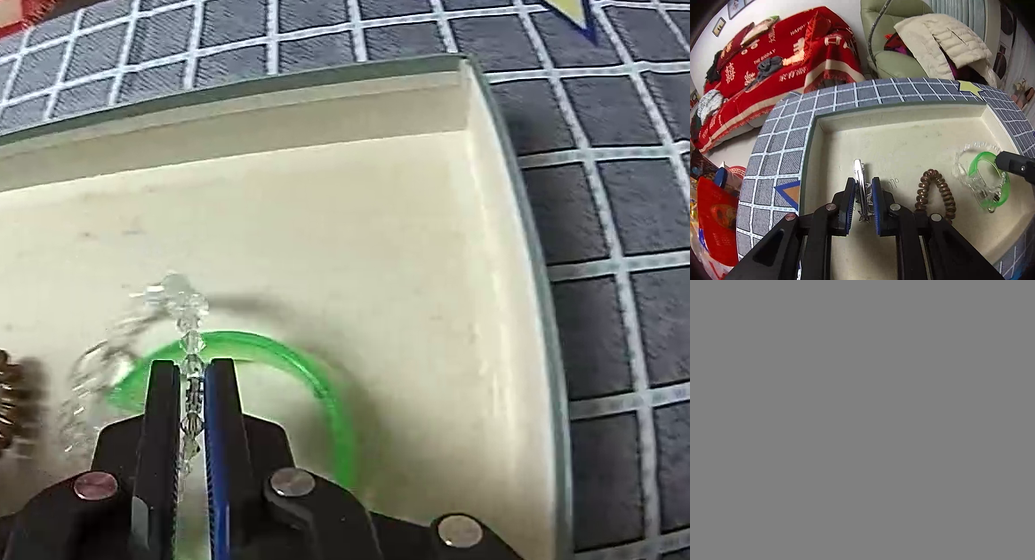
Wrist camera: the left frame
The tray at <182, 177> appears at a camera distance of 19.7 cm.
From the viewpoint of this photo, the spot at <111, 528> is 6.8 cm away.
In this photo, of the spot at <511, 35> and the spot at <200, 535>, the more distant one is the spot at <511, 35>.
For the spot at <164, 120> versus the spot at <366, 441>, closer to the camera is the spot at <366, 441>.
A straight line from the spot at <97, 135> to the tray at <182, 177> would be 3.7 cm long.
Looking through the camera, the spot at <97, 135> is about 18.5 cm away.
